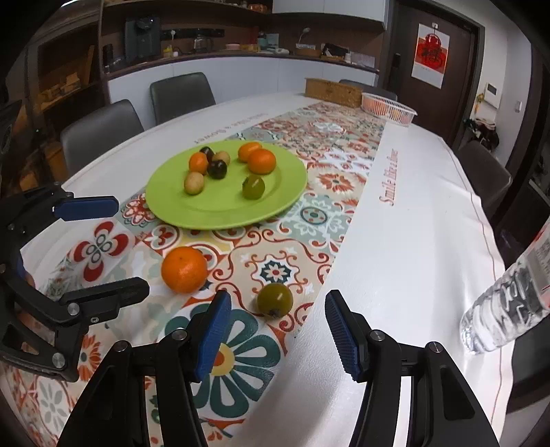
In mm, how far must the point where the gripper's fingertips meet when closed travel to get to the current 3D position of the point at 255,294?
50

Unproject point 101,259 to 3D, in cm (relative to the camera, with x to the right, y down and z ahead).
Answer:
(-20.3, 2.6, 18.0)

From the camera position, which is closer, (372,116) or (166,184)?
(166,184)

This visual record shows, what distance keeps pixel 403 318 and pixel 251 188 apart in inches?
8.26

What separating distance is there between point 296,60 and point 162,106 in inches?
52.83

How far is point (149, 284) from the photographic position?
16.9cm

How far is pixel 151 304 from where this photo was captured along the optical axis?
0.156 metres

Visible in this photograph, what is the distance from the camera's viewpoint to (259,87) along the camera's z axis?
56.79 inches

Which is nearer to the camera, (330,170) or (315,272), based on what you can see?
(315,272)

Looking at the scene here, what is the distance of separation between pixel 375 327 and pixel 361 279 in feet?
0.164

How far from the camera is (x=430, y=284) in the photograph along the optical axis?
0.184m

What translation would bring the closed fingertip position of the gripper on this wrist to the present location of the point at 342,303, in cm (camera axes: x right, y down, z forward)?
(3.3, -0.1, -2.5)

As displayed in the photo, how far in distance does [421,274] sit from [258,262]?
17.7 cm

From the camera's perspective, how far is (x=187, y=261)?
152 mm

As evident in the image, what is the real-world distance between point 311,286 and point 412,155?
1.559ft

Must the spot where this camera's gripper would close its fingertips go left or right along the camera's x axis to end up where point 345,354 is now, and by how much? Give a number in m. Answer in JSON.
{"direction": "right", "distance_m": 0.029}

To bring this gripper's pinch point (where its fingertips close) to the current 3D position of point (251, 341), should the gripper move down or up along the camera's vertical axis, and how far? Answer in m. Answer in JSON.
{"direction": "down", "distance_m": 0.042}

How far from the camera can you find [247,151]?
0.967ft

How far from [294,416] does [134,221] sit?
0.267 m

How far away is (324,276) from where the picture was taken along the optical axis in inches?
7.43

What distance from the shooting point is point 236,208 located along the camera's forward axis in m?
0.234

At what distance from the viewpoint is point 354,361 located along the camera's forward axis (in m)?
0.069

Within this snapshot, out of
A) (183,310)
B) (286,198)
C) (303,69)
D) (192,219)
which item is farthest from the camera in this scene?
(303,69)

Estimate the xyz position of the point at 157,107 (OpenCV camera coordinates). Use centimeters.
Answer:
(-59.0, -63.2, 77.2)

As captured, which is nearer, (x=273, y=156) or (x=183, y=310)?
(x=183, y=310)

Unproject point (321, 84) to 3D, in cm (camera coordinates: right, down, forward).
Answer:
(19.3, -68.4, 75.5)

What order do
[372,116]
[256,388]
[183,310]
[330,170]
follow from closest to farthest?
1. [256,388]
2. [183,310]
3. [330,170]
4. [372,116]
